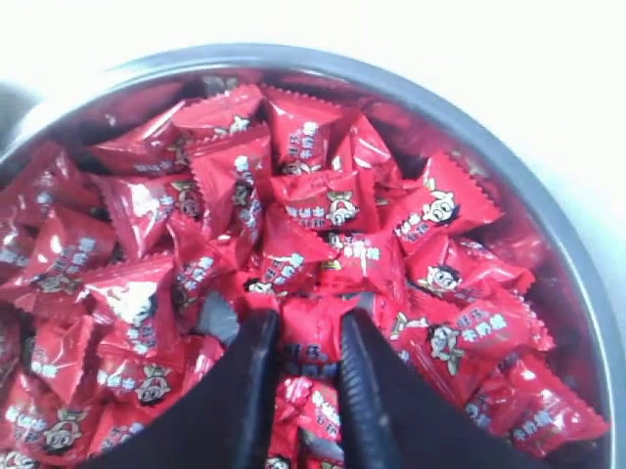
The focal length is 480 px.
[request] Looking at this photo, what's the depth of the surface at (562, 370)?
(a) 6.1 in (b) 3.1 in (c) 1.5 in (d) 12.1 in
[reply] a
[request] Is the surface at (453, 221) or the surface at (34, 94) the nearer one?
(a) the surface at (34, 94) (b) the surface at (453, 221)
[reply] b
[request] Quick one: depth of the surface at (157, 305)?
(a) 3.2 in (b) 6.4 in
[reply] b
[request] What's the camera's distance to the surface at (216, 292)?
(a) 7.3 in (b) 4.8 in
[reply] a
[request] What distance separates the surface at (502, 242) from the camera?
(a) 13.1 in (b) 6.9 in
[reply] b
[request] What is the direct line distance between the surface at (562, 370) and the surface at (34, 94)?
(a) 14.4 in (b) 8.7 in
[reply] b
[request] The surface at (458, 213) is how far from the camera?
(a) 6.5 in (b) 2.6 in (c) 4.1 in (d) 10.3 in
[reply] a
